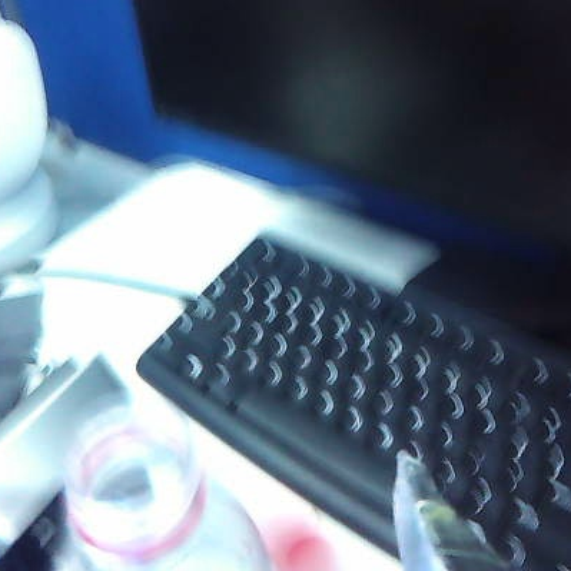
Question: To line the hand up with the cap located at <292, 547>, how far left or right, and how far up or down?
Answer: 3.2 centimetres to the right; 24.7 centimetres down

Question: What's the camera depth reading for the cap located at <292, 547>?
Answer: 34.9 centimetres

